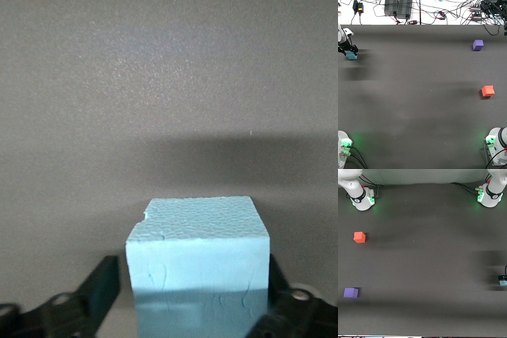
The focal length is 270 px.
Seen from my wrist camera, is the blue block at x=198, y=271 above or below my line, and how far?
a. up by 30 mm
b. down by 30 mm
a.

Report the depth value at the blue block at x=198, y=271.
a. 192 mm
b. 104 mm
b.

